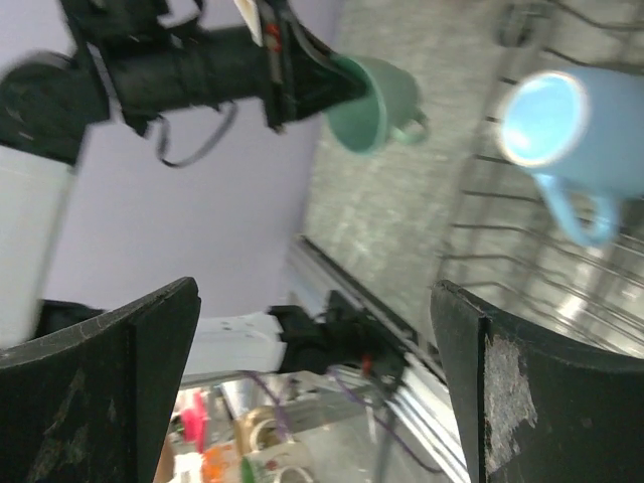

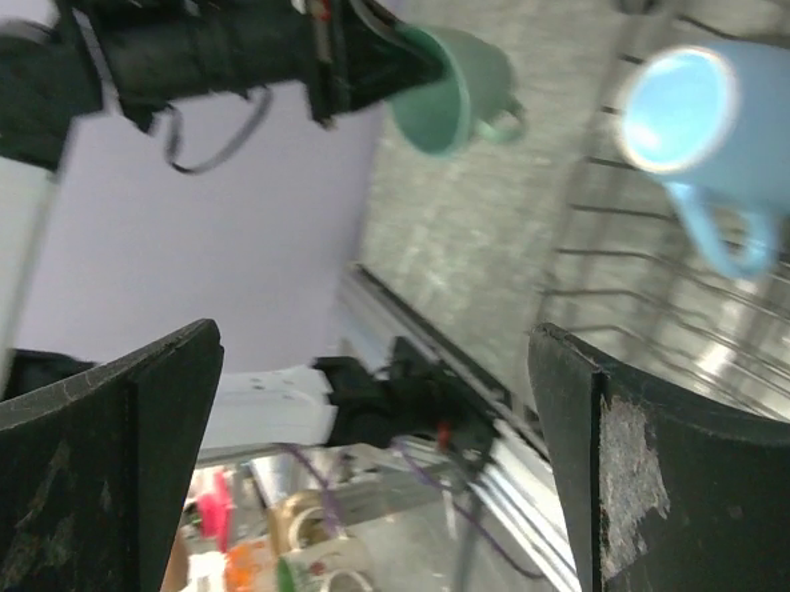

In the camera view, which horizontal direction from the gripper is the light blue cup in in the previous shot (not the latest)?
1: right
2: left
1
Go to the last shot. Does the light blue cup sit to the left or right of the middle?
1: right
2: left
1
